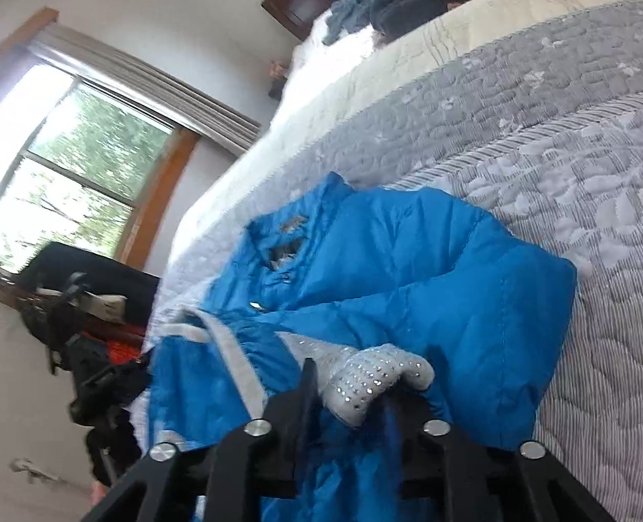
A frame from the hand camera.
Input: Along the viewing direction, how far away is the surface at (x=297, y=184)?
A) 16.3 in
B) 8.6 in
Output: A
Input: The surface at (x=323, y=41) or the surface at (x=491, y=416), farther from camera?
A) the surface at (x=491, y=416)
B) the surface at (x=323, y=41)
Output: B
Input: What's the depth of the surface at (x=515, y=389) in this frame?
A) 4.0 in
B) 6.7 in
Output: A
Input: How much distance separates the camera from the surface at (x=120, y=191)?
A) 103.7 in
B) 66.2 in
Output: B
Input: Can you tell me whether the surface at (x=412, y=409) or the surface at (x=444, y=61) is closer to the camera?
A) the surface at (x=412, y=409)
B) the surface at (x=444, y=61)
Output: A
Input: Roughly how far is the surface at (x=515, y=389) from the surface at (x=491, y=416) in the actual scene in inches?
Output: 0.6 in.
